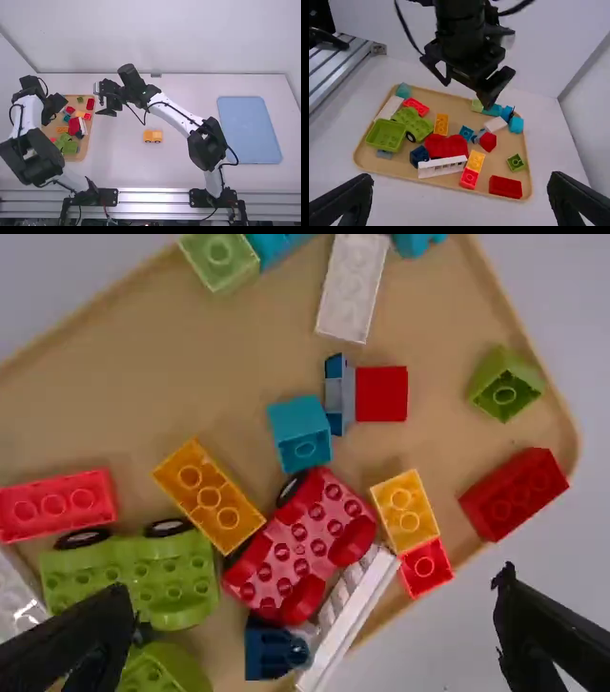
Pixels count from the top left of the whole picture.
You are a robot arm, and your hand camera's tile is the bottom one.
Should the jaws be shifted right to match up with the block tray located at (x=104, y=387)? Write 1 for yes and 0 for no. 0
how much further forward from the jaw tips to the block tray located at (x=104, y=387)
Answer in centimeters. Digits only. 15.0
